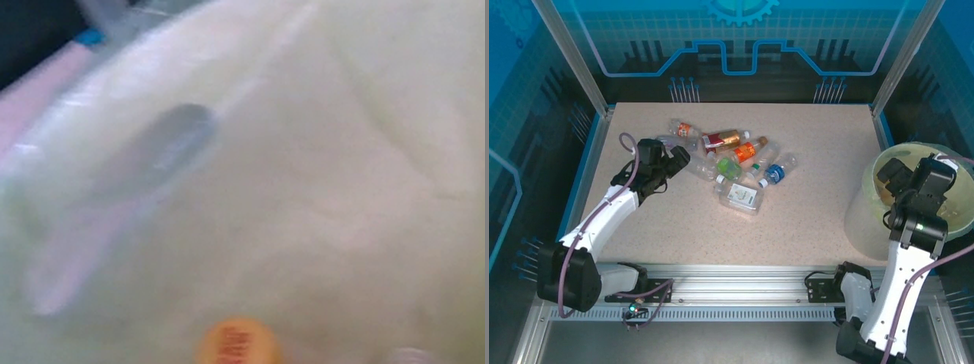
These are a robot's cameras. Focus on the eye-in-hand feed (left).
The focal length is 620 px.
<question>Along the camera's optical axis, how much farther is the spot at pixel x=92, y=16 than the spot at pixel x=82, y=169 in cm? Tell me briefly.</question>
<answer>Approximately 51.1 cm.</answer>
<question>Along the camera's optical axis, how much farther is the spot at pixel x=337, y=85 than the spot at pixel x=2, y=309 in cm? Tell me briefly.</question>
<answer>Approximately 3.9 cm.</answer>
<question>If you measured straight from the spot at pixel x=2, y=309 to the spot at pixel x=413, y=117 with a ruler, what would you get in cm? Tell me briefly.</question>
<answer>15.0 cm</answer>
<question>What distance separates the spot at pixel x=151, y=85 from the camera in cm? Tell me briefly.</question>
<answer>About 19.3 cm.</answer>
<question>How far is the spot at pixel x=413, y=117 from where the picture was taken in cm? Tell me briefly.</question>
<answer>It's about 22.1 cm away.</answer>
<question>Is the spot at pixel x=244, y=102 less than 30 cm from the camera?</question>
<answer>Yes.</answer>
